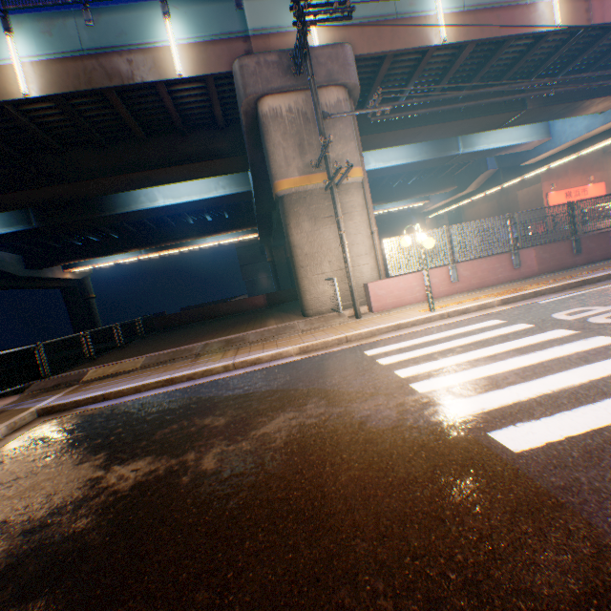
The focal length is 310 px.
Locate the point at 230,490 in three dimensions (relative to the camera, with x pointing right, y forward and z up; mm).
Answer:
(-717, 2924, -1768)

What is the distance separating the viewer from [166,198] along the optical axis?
19188mm

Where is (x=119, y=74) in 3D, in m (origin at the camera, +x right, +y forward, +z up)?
(-6.36, 10.47, 7.90)

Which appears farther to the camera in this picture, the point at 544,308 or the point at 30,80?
the point at 30,80

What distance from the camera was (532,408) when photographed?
3223mm

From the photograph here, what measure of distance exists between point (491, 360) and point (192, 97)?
14055 millimetres

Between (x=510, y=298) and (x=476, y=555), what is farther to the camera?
(x=510, y=298)

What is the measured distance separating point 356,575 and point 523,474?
1.51 metres

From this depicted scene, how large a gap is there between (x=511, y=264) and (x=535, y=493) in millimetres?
10231

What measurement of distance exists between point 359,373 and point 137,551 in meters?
3.78

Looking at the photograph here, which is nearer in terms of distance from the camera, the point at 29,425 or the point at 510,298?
the point at 29,425

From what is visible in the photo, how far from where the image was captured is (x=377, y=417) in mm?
3703

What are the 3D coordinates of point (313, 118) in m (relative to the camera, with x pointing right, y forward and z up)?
(0.28, 10.67, 6.52)

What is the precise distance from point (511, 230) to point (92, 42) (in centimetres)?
1539

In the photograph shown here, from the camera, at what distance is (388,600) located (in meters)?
1.69

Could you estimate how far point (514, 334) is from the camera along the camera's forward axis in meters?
5.68

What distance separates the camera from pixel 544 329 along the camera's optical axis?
559 centimetres

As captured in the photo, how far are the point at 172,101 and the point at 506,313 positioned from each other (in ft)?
44.5

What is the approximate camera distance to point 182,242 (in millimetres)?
31797

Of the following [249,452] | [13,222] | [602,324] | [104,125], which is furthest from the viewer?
[13,222]

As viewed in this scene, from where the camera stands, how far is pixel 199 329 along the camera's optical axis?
49.6 feet

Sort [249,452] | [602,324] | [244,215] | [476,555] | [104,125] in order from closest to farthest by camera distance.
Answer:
1. [476,555]
2. [249,452]
3. [602,324]
4. [104,125]
5. [244,215]

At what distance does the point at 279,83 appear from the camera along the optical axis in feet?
34.0
